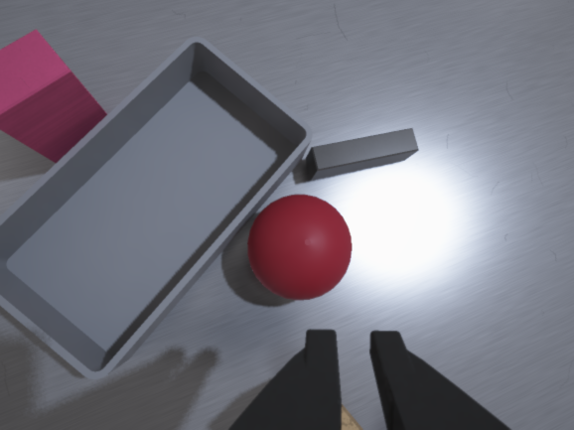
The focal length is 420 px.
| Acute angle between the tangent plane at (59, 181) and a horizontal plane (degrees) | 90° |
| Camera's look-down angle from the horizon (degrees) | 80° |
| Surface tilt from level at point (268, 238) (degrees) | 41° |
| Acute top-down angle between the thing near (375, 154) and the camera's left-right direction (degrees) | 13° |
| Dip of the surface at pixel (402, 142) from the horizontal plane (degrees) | 0° |
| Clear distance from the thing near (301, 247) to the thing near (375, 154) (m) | 0.016 meters |
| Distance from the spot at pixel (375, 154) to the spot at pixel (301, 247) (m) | 0.081 meters |
